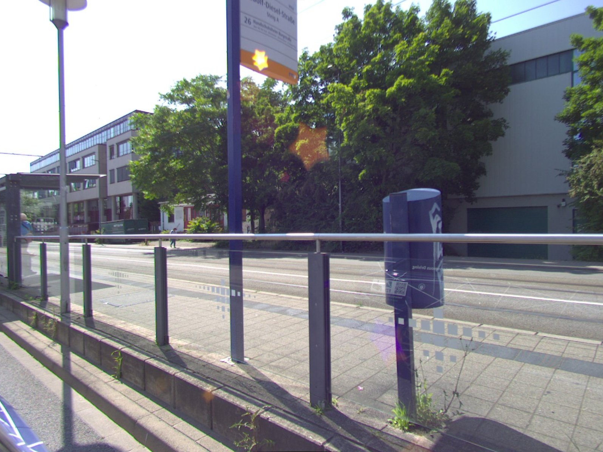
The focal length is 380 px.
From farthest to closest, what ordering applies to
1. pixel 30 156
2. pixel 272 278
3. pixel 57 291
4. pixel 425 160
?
pixel 30 156 > pixel 425 160 > pixel 272 278 > pixel 57 291

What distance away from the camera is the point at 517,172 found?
64.5ft

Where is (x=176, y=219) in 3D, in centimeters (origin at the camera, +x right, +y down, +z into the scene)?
(-1402, -69, 4215)

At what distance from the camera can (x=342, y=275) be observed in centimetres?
925

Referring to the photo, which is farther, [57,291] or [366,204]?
[366,204]

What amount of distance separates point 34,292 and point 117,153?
53.8 meters

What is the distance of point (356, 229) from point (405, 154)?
18436mm

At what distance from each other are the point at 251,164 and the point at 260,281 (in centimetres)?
1757

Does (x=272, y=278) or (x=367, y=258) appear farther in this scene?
(x=367, y=258)

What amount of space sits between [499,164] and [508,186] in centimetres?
127

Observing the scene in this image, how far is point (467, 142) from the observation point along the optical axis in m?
17.0

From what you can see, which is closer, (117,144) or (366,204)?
(366,204)

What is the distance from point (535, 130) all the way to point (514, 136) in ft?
3.19

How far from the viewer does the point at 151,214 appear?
46382mm

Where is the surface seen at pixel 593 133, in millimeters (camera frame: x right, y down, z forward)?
(10688, -3307, 13747)

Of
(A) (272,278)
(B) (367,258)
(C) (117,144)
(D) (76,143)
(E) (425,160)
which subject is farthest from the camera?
(D) (76,143)

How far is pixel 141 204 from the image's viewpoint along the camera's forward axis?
175ft

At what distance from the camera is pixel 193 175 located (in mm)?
27195

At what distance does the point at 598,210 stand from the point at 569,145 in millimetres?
6676

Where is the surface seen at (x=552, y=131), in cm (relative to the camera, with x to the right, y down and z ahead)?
(1243, -455, 1859)

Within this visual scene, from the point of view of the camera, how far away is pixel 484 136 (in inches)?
720

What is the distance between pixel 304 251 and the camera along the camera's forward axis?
2086 cm

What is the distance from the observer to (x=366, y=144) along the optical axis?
1613 centimetres
